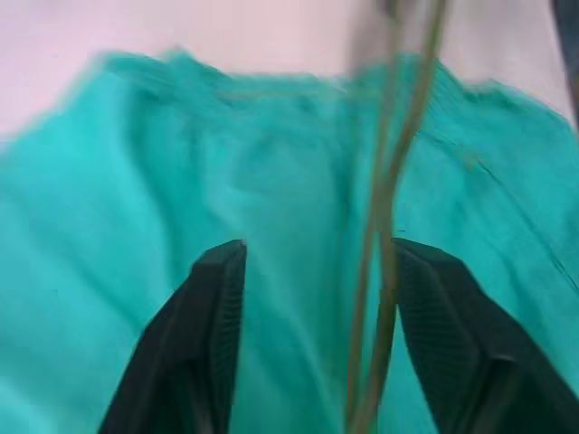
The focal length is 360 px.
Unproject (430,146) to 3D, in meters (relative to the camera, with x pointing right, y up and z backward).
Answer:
(0.080, 0.041, -0.200)

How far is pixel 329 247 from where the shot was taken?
0.175 m

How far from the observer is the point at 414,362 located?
0.275ft

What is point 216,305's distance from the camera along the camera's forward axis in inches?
2.77

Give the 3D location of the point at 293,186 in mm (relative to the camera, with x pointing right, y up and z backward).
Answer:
(3, 17, -192)

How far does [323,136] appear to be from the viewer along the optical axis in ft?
0.714

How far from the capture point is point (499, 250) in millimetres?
170

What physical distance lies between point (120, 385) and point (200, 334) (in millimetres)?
15

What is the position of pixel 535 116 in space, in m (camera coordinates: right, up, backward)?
(0.134, 0.056, -0.192)

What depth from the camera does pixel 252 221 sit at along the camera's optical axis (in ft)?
0.577

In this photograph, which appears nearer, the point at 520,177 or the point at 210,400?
the point at 210,400

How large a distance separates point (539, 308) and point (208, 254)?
0.491ft

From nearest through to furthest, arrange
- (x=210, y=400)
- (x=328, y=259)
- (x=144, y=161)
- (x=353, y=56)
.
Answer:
(x=210, y=400)
(x=328, y=259)
(x=144, y=161)
(x=353, y=56)

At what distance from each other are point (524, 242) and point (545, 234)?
0.41 inches

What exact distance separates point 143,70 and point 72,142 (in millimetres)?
69

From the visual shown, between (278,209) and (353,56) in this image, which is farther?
(353,56)

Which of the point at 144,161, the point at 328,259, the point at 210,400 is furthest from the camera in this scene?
the point at 144,161

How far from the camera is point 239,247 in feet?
0.326

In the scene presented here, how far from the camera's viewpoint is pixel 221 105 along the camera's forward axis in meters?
0.242

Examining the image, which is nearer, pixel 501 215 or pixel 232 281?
pixel 232 281

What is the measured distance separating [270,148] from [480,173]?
11.6cm

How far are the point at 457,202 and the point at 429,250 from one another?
11.1 cm

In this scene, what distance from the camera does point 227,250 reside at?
95mm
